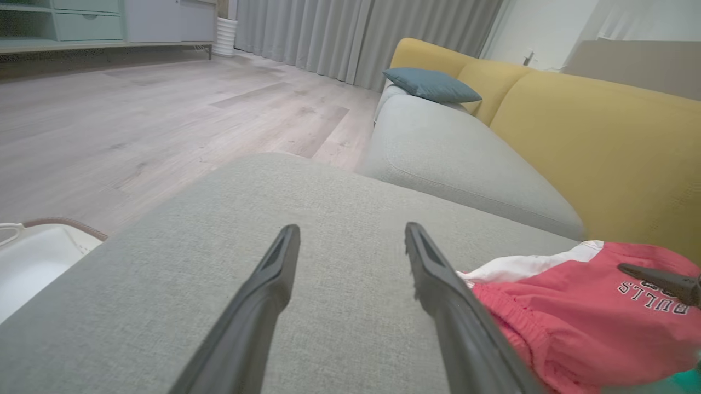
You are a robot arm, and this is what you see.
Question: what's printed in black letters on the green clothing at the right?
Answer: the clothing with the lettering is mostly red, not green, and the word looks like bulls in white letters with dark outlines.

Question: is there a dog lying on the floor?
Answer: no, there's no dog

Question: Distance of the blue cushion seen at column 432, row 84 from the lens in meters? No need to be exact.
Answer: 1.6 m.

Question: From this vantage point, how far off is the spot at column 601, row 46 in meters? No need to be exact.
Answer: That's 1.3 m.

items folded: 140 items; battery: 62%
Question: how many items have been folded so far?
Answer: 140 items

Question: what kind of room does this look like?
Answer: a living room

